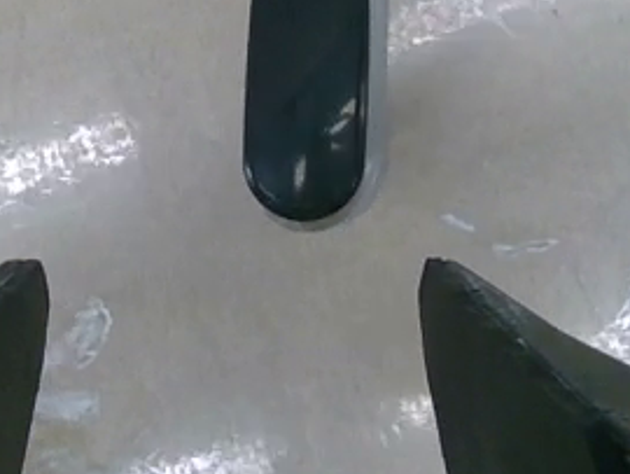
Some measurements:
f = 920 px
Seen from the camera, the surface at (302, 47) lies at a depth of 20 centimeters.
In camera coordinates, the surface at (94, 388) has a depth of 27 centimeters.
The distance from the camera to the surface at (477, 106) is 26 centimeters.
In the comparison between the surface at (512, 54) and the surface at (498, 433), the closer to the camera is the surface at (498, 433).
The surface at (45, 398) lies at roughly 28 centimeters from the camera.
